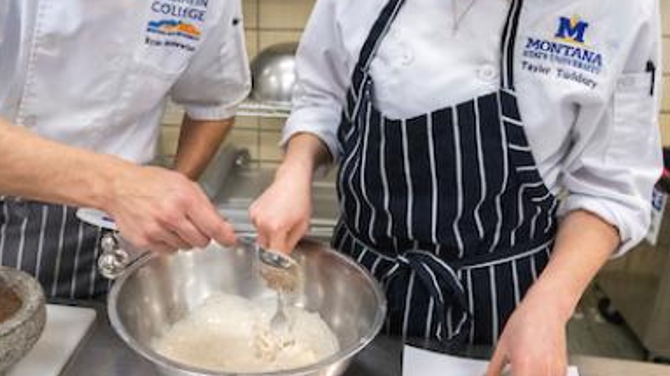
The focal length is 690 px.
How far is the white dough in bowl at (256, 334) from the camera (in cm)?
96.2
